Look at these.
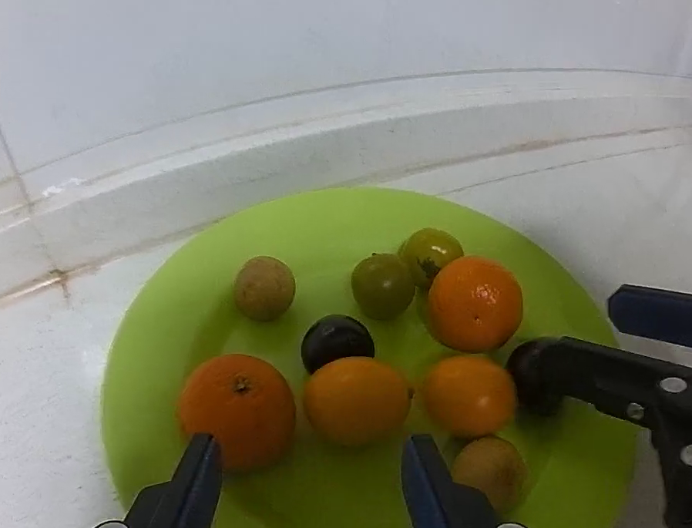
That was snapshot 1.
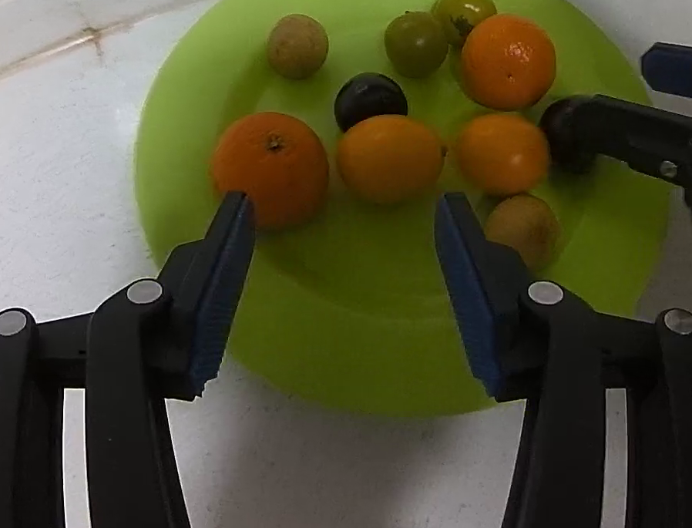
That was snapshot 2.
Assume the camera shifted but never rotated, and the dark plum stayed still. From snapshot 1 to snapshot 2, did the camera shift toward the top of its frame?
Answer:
No
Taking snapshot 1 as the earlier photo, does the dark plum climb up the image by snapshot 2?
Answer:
Yes
